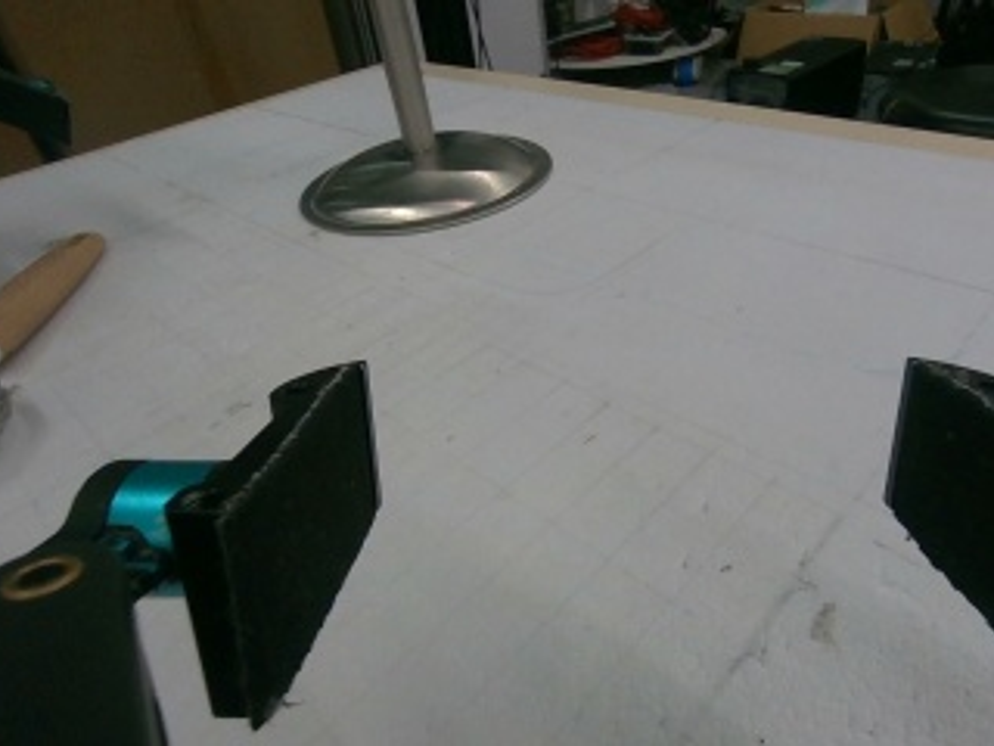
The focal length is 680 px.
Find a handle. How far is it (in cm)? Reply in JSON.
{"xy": [10, 315], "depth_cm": 28.5}
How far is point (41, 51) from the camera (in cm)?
145.5
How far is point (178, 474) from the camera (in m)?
0.08
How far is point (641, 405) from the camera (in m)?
0.22
